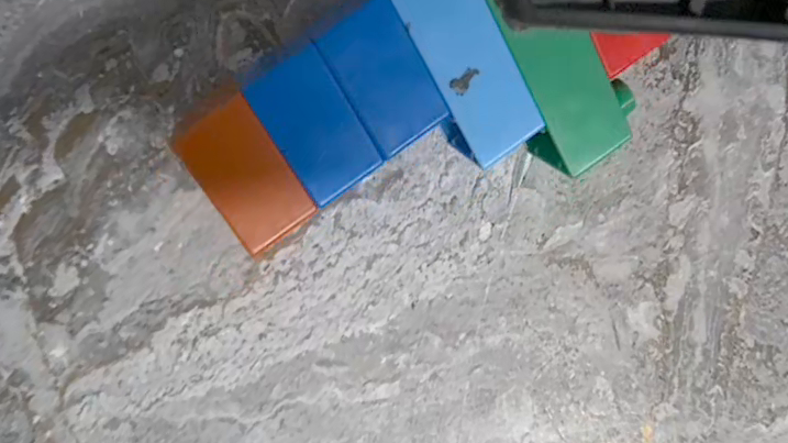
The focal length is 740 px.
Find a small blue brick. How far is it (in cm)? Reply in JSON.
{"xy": [295, 93], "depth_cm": 17.0}
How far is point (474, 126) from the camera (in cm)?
17.9
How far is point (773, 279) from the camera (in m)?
0.254
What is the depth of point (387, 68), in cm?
17.3
